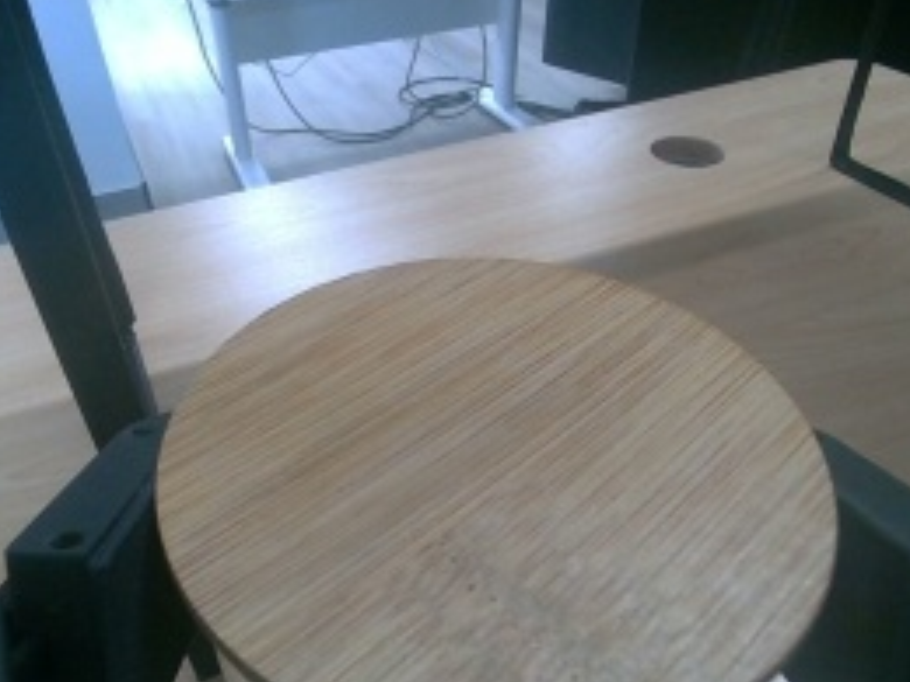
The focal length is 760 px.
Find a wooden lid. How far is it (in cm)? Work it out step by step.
Pixel: (498, 501)
Edges: (159, 512), (831, 512)
Apparent span = 831 - 159 = 672 px
True span ~ 5.4 cm
Depth = focal length * true span / apparent span = 760 * 5.4 / 672 = 6.1 cm
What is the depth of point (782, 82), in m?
0.603
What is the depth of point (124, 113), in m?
2.175
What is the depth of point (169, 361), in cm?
36.4
